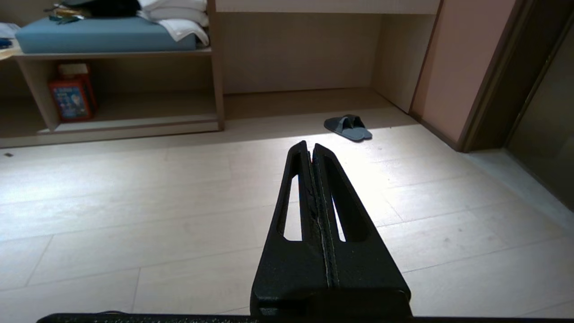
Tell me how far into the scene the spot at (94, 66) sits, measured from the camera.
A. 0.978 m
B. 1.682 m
B. 1.682 m
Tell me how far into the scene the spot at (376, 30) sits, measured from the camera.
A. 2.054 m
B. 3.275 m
A. 2.054 m
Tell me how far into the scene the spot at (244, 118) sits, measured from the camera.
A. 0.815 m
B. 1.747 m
B. 1.747 m
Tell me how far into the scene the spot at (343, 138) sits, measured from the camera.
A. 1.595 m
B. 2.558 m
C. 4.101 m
A. 1.595 m
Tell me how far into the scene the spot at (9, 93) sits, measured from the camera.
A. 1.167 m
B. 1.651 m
B. 1.651 m
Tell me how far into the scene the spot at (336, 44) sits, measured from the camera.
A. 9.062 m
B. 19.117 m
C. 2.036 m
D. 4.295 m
C. 2.036 m
